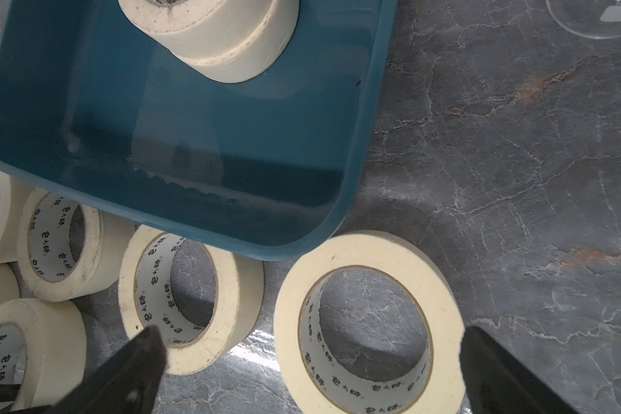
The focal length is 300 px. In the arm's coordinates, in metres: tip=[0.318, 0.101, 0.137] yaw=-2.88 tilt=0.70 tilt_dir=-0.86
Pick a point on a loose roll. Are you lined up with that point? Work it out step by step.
Loose roll: at (365, 251)
Where the gripper would land, going straight down: (371, 277)
Offset right in the image ~ 0.003 m
Offset up in the image ~ 0.020 m
Image right, in the arm's axes = (cos(yaw), sin(yaw)) = (cos(-2.88), sin(-2.88)) = (-0.966, -0.259)
Image up, in the arm's axes = (-sin(yaw), cos(yaw)) = (0.259, -0.966)
Move = offset right * image right + offset up * image up = 0.003 * (-0.966, -0.259) + 0.020 * (0.259, -0.966) = (0.002, -0.020) m
Target = tip + move = (0.318, 0.101) + (0.002, -0.020) = (0.320, 0.081) m
Distance to move = sqrt(0.002**2 + (-0.020)**2) = 0.02010 m
Lined up (within 0.02 m)? 0.02010 >= 0.02, so no
